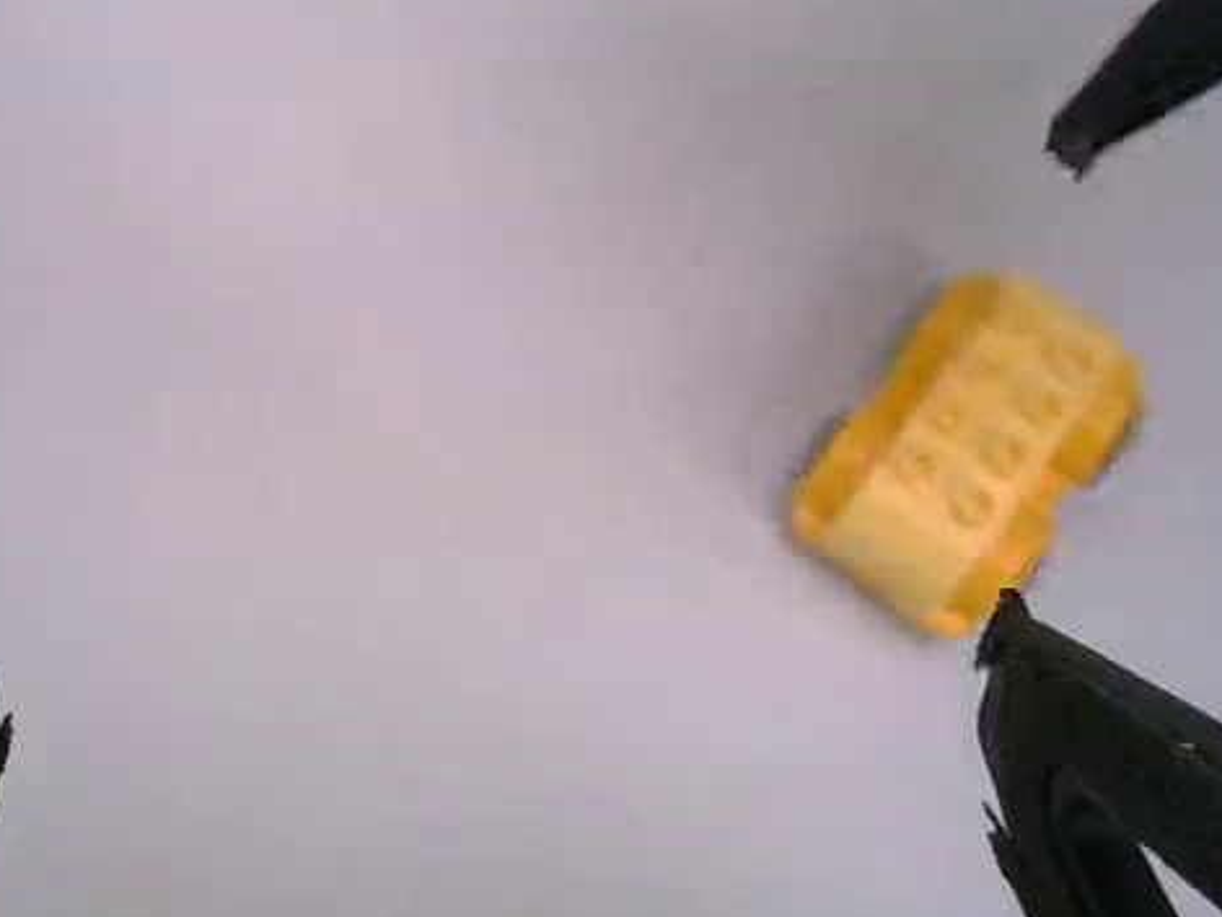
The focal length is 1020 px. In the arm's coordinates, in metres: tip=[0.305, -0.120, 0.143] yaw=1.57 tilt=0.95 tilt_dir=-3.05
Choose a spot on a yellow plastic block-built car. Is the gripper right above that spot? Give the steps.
Yellow plastic block-built car: at (1010, 397)
Spot straight below the gripper: (584, 789)
Error right in the picture: about 0.112 m
Error up in the picture: about 0.084 m
Picture right, in the arm's axes = (cos(yaw), sin(yaw)) = (cos(1.57), sin(1.57)) = (0.001, 1.000)
Picture up, in the arm's axes = (-sin(yaw), cos(yaw)) = (-1.000, 0.001)
Move = error right * picture right + error up * picture up = 0.112 * (0.001, 1.000) + 0.084 * (-1.000, 0.001) = (-0.084, 0.112) m
Goal = tip + move = (0.305, -0.120) + (-0.084, 0.112) = (0.221, -0.008) m
Distance to move = sqrt((-0.084)^2 + 0.112^2) = 0.140 m
Lined up (within 0.02 m)? 0.140 >= 0.02, so no
